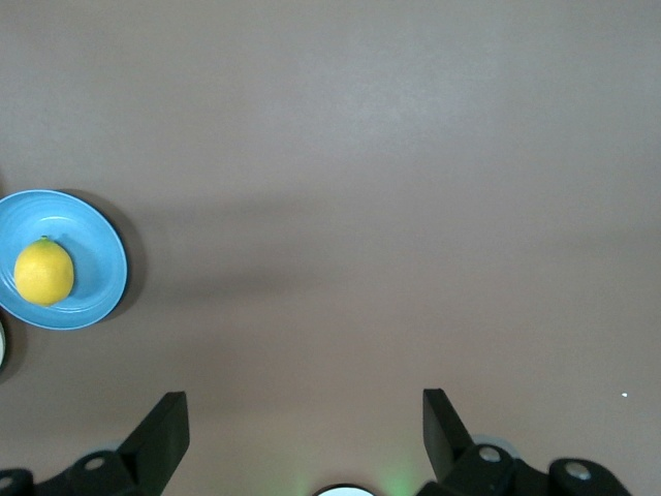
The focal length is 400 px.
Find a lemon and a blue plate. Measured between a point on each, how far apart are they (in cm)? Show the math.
Lemon: at (43, 272), depth ≈ 50.5 cm
Blue plate: at (98, 248), depth ≈ 55.0 cm
Difference in the image plane ≈ 5.4 cm
Depth difference = 55.0 - 50.5 = 4.5 cm
Straight-line distance = √(difference in the image plane² + depth difference²) = √(5.4² + 4.5²) = 7.0 cm
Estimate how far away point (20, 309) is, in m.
0.56
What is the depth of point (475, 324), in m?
0.61
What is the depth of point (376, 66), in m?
0.51
